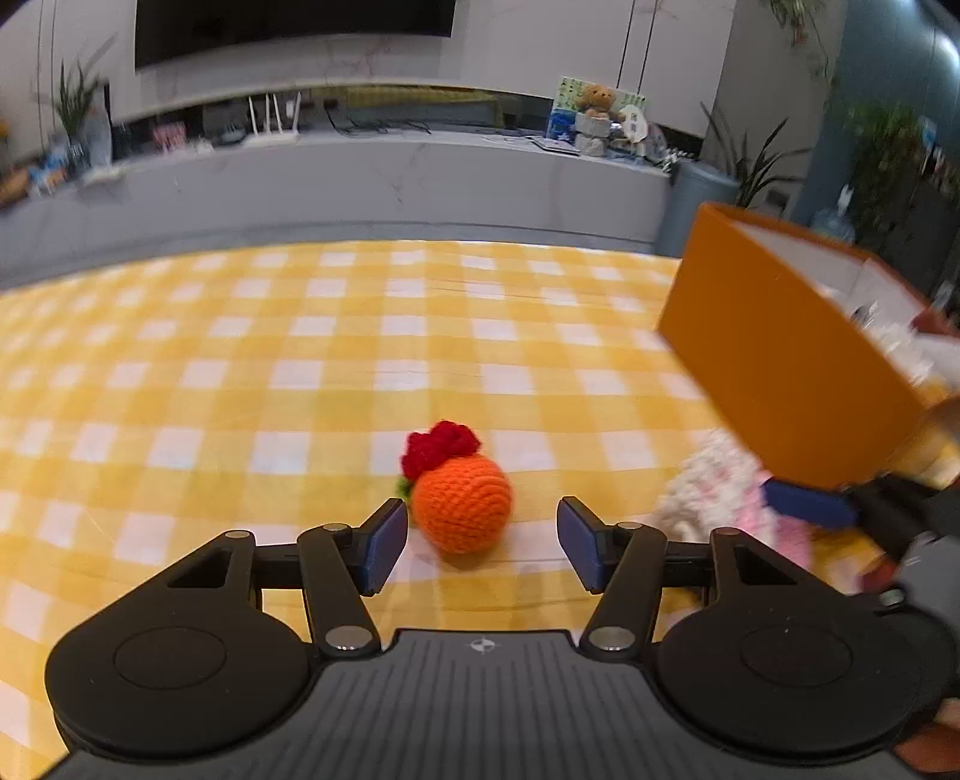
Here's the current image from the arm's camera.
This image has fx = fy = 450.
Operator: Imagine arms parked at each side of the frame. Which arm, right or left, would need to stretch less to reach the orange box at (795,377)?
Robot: right
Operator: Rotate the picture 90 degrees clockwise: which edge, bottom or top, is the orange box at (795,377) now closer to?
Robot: bottom
